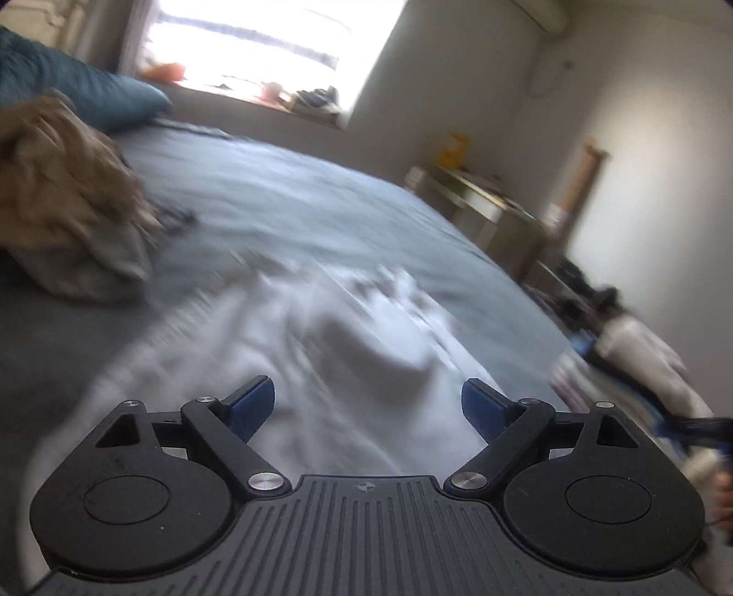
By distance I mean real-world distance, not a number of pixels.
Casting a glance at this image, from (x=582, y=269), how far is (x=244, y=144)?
1.869 metres

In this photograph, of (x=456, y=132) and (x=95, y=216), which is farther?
(x=456, y=132)

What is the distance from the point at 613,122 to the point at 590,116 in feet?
0.623

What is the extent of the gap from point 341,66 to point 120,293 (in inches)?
105.90

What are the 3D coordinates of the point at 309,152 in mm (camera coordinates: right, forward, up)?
(-378, 2038, 966)

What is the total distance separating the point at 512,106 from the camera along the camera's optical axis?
2184mm

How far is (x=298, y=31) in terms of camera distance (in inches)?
80.12

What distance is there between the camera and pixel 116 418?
75 millimetres

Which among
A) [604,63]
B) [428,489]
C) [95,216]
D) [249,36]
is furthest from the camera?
[249,36]

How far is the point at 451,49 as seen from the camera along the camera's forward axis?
1834 mm

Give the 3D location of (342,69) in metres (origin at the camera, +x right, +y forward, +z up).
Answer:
(-0.205, 2.246, 1.829)

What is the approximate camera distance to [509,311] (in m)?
0.845

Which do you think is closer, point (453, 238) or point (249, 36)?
point (453, 238)

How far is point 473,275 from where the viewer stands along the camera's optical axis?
95.6 cm

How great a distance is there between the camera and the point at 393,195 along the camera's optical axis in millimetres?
1374

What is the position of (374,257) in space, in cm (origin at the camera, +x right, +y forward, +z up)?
(1.2, 75.1, 10.0)

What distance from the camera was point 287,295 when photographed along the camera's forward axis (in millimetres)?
507

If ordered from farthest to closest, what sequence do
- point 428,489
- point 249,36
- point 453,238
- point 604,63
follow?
point 249,36
point 604,63
point 453,238
point 428,489

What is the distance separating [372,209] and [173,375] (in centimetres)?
86.0

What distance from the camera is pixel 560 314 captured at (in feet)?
5.436

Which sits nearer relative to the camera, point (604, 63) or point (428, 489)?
point (428, 489)

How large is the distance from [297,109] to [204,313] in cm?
201.2

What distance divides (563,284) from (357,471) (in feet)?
5.635
